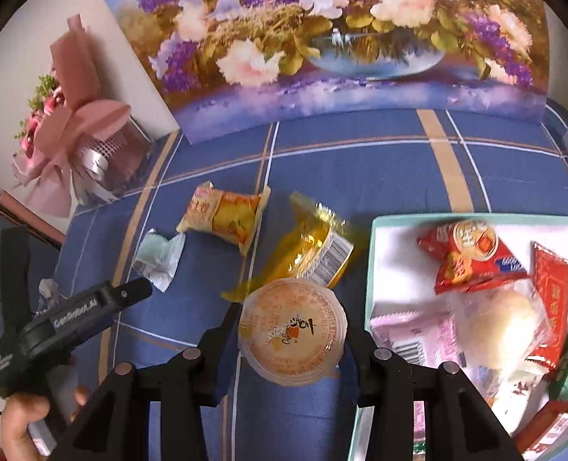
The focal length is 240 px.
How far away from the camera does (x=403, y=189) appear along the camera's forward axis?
207 millimetres

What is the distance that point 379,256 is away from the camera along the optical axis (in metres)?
0.181

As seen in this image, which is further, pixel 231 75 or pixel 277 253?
pixel 231 75

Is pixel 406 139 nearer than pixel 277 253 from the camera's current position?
No

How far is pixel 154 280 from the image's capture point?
0.231 m

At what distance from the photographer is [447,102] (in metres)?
0.224

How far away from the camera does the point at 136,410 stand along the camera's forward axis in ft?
0.154

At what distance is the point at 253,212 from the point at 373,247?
0.111m

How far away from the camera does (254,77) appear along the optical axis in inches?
10.29

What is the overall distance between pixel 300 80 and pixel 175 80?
17.9 centimetres

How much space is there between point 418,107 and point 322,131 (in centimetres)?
13.7

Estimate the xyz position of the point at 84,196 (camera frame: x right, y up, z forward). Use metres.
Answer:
(-0.368, 0.070, 0.320)

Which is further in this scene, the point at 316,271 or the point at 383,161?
the point at 383,161

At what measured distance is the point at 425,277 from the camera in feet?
0.532

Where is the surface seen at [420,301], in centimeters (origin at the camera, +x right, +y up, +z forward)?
(10.6, -5.4, 15.5)

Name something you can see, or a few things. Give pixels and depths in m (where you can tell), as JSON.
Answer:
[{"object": "floral painting", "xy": [338, 43]}, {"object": "round jelly cup", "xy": [291, 332], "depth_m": 0.094}, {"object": "pink ribbon bouquet", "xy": [71, 143]}]

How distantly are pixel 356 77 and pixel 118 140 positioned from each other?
35.9 cm

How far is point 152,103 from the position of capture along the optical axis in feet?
1.203
